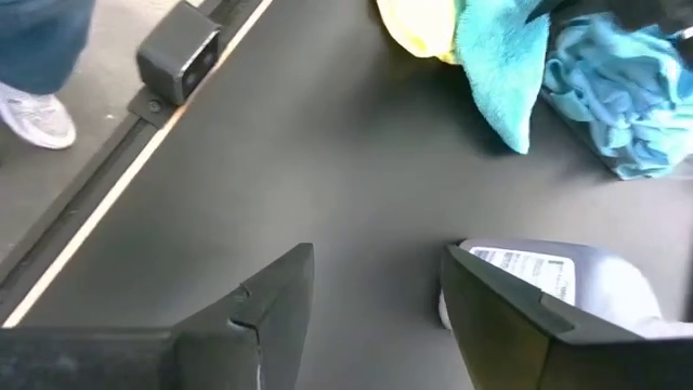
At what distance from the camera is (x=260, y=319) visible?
61mm

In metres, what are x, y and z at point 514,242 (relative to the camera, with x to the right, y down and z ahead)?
(0.136, 0.037, 0.287)

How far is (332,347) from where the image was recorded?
0.893ft

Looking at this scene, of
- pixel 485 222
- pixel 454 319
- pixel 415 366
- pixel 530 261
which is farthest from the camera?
pixel 485 222

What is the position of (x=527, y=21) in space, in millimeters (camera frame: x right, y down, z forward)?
(155, -153, 303)

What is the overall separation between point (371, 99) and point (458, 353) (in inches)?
9.71

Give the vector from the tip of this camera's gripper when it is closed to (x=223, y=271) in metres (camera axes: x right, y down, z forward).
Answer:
(-0.097, 0.033, 0.133)

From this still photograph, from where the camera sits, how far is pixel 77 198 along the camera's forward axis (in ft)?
0.691

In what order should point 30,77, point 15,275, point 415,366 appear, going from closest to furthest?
point 15,275, point 415,366, point 30,77

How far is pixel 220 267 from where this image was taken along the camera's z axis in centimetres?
24.1

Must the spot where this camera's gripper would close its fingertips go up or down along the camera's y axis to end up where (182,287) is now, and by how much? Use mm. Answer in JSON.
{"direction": "down", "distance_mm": 41}

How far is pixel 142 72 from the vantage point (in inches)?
8.12

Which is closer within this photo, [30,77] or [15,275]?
[15,275]

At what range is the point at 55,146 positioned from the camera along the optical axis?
84.3 cm

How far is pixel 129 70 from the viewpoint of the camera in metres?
0.952

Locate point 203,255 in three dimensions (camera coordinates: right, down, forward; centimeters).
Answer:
(-9.9, 3.9, 23.7)

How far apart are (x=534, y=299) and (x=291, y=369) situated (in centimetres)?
5.5

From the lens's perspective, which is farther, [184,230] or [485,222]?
[485,222]

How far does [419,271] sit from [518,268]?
0.084 metres

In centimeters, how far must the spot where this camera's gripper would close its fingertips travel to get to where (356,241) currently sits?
18.2

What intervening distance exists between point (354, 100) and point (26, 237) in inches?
9.45

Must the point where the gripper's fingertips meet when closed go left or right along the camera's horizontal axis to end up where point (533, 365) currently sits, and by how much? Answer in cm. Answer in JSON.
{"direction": "right", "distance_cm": 2.3}

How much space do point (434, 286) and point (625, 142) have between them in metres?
0.305

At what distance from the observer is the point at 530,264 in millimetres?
256

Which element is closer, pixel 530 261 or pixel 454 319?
pixel 454 319

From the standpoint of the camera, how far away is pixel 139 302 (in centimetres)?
21.8

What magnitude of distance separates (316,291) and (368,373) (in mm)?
82
